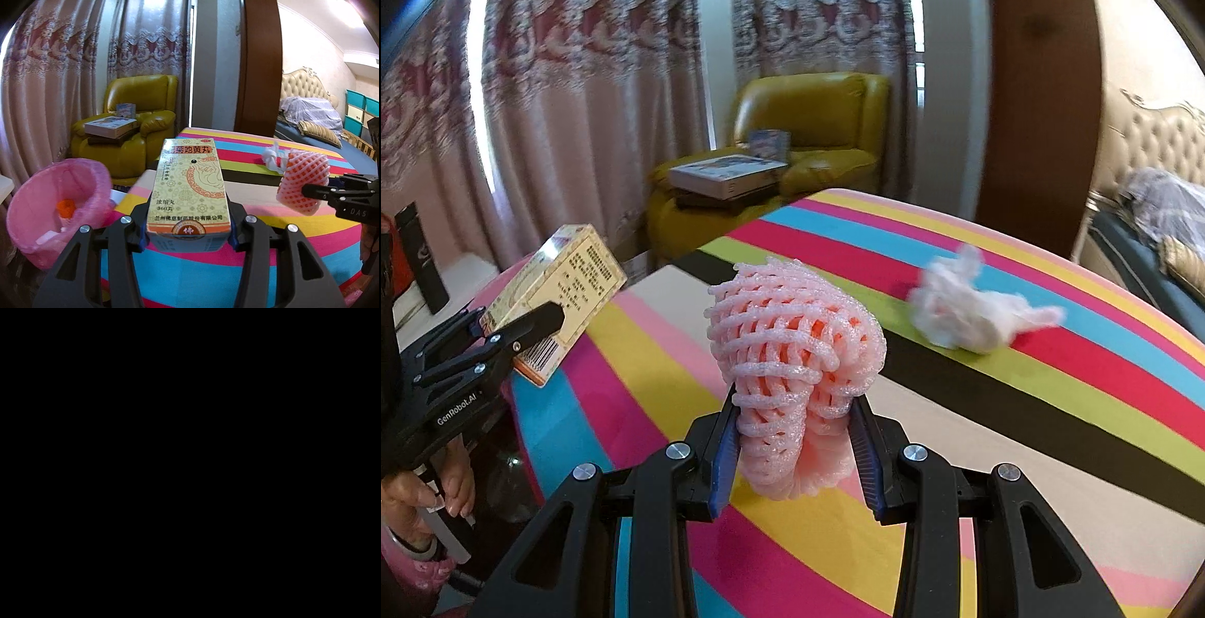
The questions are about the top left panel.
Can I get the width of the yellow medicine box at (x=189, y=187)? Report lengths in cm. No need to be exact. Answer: 5 centimetres.
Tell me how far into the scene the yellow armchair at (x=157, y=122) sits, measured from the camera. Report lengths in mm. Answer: 966 millimetres.
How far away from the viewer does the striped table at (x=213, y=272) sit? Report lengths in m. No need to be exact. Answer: 0.13 metres.
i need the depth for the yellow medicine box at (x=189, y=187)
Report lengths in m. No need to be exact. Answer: 0.10 metres.
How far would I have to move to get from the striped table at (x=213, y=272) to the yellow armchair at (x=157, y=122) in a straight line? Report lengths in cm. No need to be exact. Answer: 95 centimetres.
